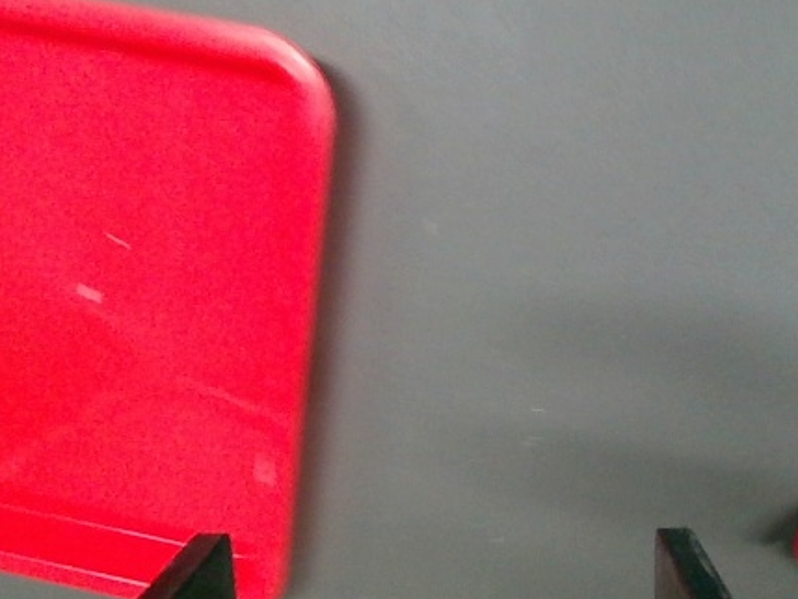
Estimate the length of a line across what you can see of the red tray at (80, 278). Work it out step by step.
Actual size ≈ 33.4 cm
Edge pixels: (57, 583), (119, 6)
Apparent size = √((119 − 57)² + (583 − 6)²) = 580 px
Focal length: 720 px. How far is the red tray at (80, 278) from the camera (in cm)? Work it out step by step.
Distance = focal length × actual size ÷ apparent size = 720 × 33.4 ÷ 580 = 41.5 cm
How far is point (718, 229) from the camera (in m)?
0.37
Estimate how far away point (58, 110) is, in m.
0.39
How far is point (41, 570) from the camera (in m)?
0.43
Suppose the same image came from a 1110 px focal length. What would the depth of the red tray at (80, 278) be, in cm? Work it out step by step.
Distance = focal length × actual size ÷ apparent size = 1110 × 33.4 ÷ 580 = 63.9 cm
